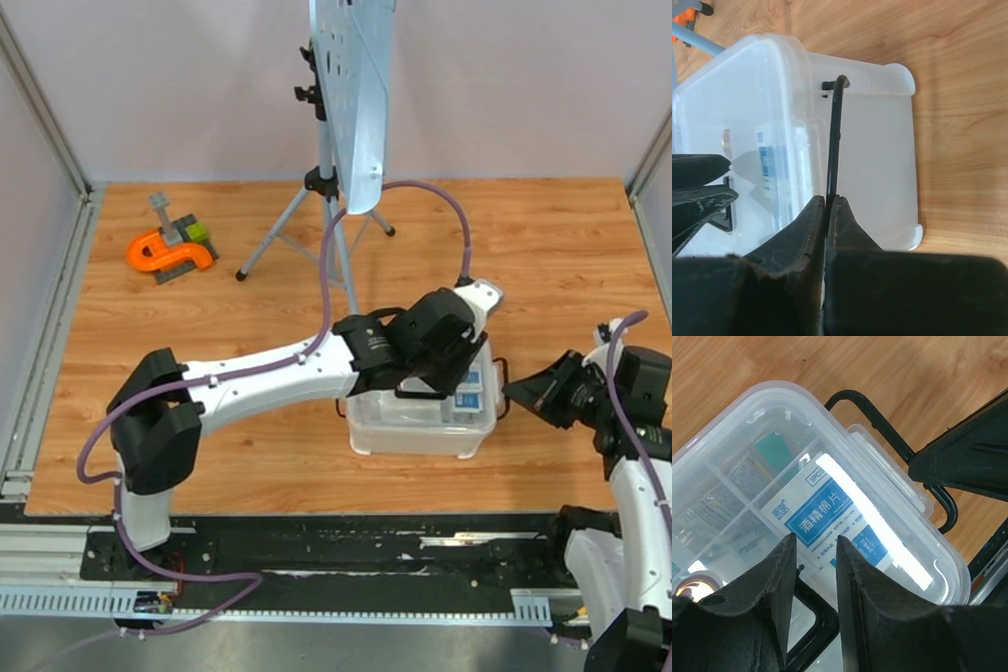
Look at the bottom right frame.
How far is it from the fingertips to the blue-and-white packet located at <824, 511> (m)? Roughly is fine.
0.03 m
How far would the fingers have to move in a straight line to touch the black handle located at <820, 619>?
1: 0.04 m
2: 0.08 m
1
